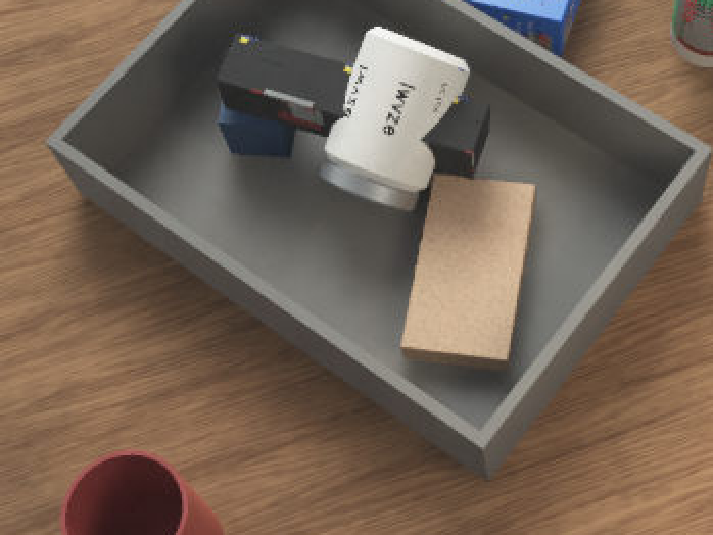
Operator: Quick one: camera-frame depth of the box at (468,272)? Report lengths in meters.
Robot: I'd estimate 0.919 m.
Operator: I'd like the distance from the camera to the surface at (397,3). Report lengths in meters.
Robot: Around 1.008 m.
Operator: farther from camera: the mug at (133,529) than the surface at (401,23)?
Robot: No
